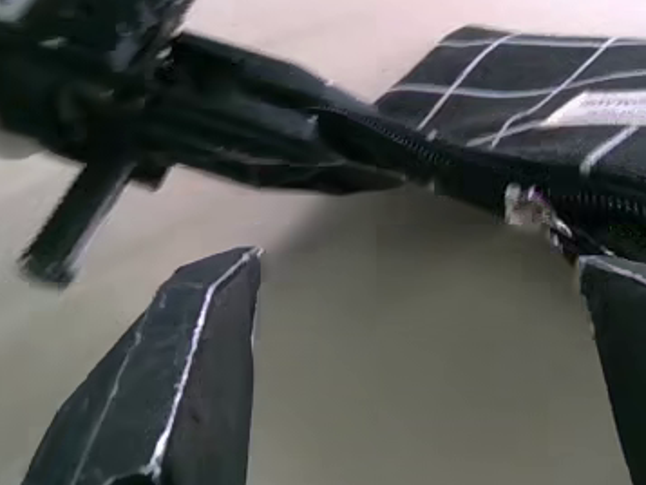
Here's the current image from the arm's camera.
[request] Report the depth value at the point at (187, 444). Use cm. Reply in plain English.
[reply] Looking through the camera, the point at (187, 444) is about 6.6 centimetres away.
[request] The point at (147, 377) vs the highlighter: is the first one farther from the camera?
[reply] This image doesn't seem to have a highlighter in it.
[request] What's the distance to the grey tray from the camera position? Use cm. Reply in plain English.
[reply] The camera can't see the grey tray from here.
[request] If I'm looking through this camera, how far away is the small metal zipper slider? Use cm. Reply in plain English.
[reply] The distance from the camera to the small metal zipper slider is 15.9 centimetres.
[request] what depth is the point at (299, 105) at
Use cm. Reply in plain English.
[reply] Looking through the camera, the point at (299, 105) is about 18.3 centimetres away.
